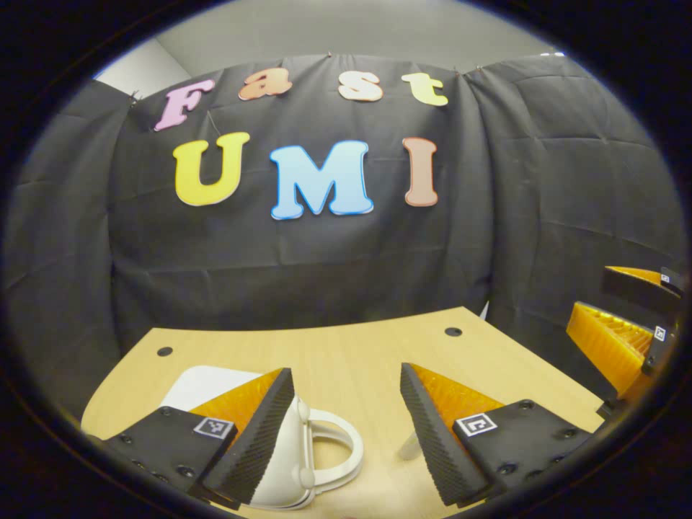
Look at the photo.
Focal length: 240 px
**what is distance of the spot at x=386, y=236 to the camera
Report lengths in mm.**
Approximately 988mm.

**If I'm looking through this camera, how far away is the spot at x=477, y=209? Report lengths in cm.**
Around 99.0cm.

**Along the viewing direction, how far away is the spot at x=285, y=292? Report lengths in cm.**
I'd say 96.1cm.

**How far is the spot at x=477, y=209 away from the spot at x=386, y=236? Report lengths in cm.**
Best guess: 50.9cm.

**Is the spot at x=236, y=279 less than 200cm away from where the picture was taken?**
Yes

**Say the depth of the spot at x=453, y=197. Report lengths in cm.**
98.8cm from the camera.

